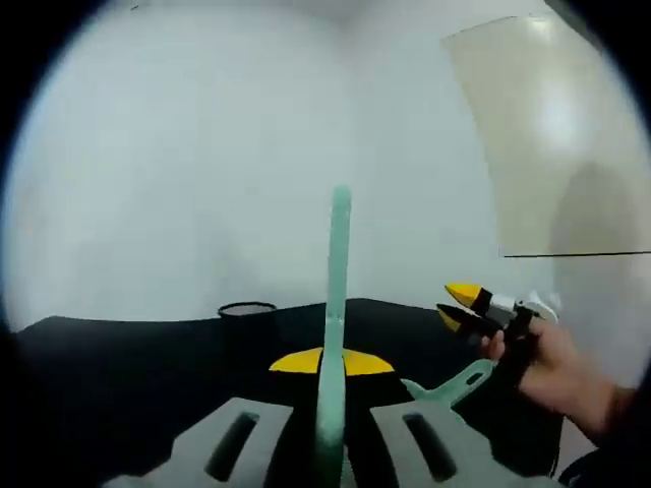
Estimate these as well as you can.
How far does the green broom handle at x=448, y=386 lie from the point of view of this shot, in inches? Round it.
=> 6 in from the camera.
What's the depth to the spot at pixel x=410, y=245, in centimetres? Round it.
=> The depth is 63 cm.
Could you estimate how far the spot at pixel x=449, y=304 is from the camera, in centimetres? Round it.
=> It's about 51 cm away.
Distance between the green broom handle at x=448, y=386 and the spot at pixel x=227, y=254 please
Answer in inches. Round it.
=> Around 23 in.
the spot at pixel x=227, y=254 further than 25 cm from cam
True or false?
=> True
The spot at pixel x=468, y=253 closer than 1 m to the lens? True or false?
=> True
